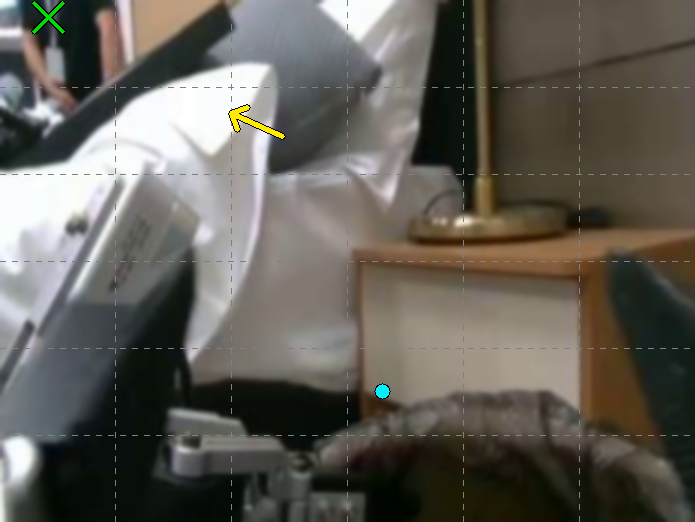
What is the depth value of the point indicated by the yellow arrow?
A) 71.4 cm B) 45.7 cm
A)
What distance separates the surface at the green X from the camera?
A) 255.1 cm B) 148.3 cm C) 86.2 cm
A)
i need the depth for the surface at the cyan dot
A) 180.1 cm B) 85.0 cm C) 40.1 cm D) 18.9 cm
B)
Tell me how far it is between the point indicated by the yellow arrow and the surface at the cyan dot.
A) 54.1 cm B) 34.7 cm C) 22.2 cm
B)
